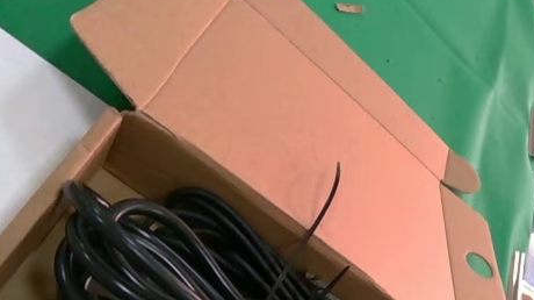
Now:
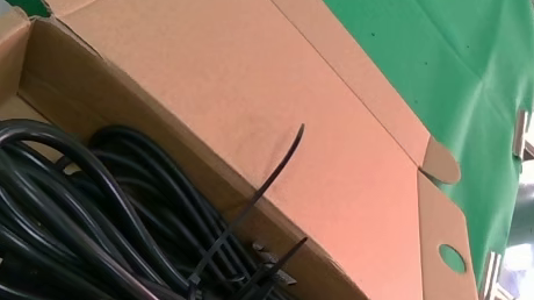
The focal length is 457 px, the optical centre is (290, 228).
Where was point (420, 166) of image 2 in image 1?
[442, 180]
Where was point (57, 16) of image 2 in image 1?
[140, 108]
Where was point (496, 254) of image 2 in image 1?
[520, 252]
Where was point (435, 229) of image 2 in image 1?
[461, 239]
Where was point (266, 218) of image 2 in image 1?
[316, 252]
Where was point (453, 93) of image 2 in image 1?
[467, 104]
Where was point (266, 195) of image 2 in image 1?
[315, 233]
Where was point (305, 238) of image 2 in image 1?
[349, 265]
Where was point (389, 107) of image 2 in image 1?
[409, 128]
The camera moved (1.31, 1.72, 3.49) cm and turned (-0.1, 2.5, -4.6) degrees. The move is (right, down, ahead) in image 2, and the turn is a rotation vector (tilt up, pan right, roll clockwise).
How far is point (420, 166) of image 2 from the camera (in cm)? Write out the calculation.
Match in image 1: (442, 180)
Lens distortion: small
With the camera's turn undone = (442, 180) rotated by (0.1, -2.5, 4.6) degrees = (424, 191)
Shift in y = 191 - 166 = 25 px
Pixels from centre = 191 - 228 = -37 px
Depth = (focal length * move down - pixels from centre * move ahead) / shift = (457 * 1.72 - (-37) * 3.49) / 25 = (786.04 - (-129.13)) / 25 = 915.17 / 25 = 36.6 cm
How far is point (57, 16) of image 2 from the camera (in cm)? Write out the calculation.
Match in image 1: (140, 108)
Lens distortion: small
With the camera's turn undone = (140, 108) rotated by (0.1, -2.5, 4.6) degrees = (128, 93)
Shift in y = 93 - 16 = 77 px
Pixels from centre = 93 - 228 = -135 px
Depth = (focal length * move down - pixels from centre * move ahead) / shift = (457 * 1.72 - (-135) * 3.49) / 77 = (786.04 - (-471.15)) / 77 = 1257.19 / 77 = 16.3 cm
